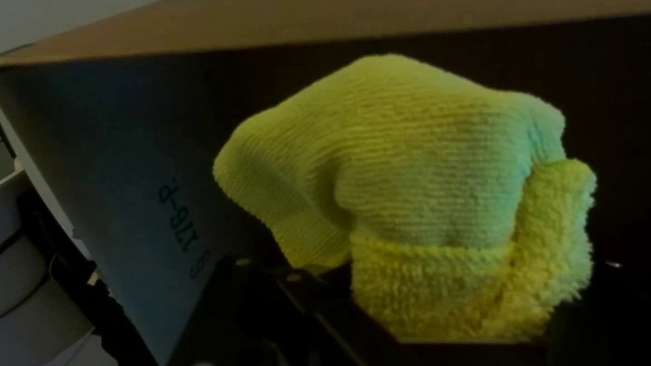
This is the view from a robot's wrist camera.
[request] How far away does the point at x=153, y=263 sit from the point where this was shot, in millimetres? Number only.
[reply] 350
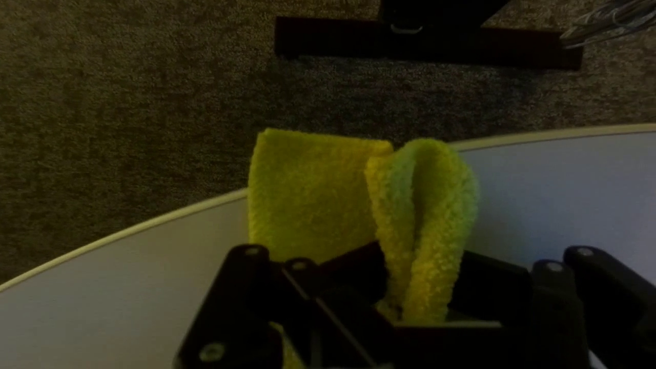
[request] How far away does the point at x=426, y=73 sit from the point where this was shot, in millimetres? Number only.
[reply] 881
